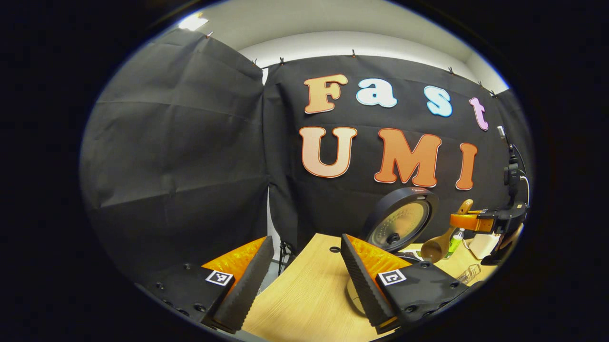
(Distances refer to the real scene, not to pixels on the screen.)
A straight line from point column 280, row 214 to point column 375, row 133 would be 852 millimetres long.
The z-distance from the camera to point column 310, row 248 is 676 millimetres.
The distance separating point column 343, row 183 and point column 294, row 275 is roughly 569 millimetres.
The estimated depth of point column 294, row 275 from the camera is 456 millimetres.
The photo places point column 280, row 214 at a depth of 1044 millimetres.
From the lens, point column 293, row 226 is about 1071 millimetres away.
